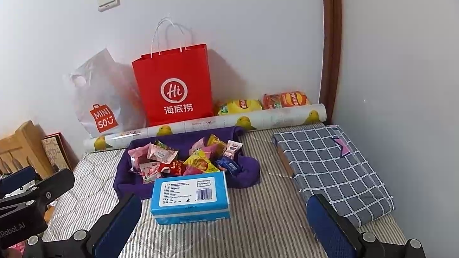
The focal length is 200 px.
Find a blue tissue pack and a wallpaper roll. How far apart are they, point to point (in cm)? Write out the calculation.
Blue tissue pack: at (190, 200), depth ~ 36.1 cm
Wallpaper roll: at (207, 125), depth ~ 60.1 cm
Gap across the image ~ 16.1 cm
Depth gap = 60.1 - 36.1 = 24.0 cm
Distance = sqrt(gap across the image**2 + depth gap**2) = sqrt(16.1**2 + 24.0**2) = 28.9 cm
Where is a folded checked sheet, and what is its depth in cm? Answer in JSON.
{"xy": [331, 166], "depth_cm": 44.3}
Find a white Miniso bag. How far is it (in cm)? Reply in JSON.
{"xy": [100, 99], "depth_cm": 52.6}
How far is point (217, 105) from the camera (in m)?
0.709
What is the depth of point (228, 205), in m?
0.354
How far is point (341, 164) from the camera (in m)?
0.444
